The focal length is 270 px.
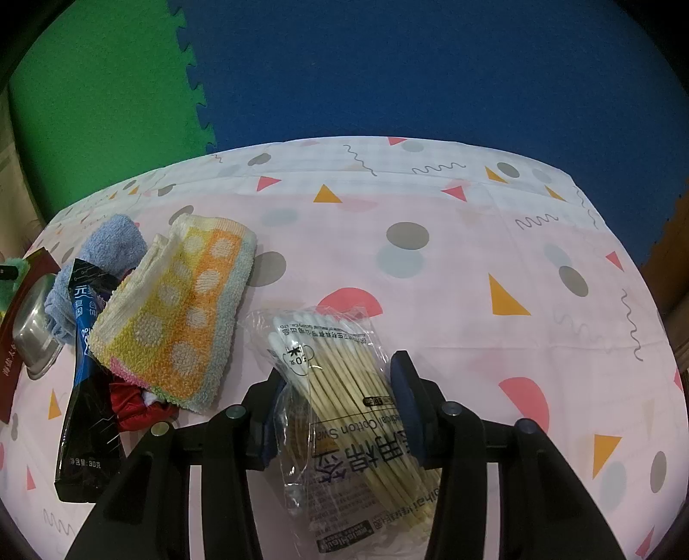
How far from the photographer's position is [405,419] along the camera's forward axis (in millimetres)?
85

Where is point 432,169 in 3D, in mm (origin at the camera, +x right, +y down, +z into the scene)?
(95, -130, 249)

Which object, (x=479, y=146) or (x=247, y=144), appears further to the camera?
(x=247, y=144)

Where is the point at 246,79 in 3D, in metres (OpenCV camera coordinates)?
(-0.133, -0.292, 0.259)

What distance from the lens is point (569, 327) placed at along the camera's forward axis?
4.84 inches

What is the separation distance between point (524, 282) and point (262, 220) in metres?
0.203

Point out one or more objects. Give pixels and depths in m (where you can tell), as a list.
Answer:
- yellow-orange dotted towel [181, 306]: 0.111 m
- blue cloth [108, 250]
- black-blue pouch [86, 388]

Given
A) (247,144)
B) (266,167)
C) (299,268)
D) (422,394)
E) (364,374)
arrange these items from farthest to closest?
1. (247,144)
2. (266,167)
3. (299,268)
4. (364,374)
5. (422,394)

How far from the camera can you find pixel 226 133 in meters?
0.326

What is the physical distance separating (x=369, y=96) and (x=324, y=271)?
265 mm

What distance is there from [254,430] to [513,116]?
1.380ft

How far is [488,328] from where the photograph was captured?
0.422 feet

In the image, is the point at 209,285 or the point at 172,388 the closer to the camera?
the point at 172,388

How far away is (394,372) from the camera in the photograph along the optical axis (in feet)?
0.344

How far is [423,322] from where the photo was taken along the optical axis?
5.32 inches

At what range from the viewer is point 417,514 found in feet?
0.235

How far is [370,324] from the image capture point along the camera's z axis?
0.439 feet

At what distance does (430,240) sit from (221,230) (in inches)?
5.61
